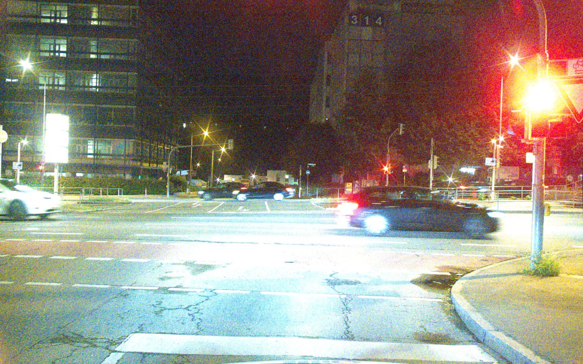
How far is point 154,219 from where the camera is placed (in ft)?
64.8

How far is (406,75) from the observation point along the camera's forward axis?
57.5 m

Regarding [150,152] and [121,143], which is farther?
[150,152]

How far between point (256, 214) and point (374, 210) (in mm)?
8713

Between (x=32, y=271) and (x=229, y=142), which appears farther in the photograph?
(x=229, y=142)

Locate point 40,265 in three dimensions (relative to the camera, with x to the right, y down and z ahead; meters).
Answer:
(-4.54, 1.47, 8.70)

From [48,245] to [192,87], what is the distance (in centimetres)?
1806

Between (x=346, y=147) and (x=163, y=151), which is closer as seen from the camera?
(x=346, y=147)

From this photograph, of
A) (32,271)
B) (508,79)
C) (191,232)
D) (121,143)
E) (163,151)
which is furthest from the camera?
(163,151)

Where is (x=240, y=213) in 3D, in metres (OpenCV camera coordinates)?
(-2.65, 1.55, 23.44)

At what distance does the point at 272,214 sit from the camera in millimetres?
22122

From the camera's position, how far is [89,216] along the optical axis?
2156 cm

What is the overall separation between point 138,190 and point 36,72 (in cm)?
1889

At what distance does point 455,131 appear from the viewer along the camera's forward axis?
5127 centimetres

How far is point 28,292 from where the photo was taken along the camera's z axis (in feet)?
21.6

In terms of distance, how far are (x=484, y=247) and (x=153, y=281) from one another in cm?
865

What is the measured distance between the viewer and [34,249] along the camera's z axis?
34.4ft

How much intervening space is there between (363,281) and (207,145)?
45.8m

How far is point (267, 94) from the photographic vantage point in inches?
1229

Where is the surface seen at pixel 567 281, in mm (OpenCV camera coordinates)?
(4400, 1582, 7956)

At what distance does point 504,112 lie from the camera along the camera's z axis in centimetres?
4952

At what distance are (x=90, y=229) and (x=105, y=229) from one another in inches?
17.0

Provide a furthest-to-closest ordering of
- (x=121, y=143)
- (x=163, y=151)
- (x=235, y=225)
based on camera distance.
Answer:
(x=163, y=151) → (x=121, y=143) → (x=235, y=225)
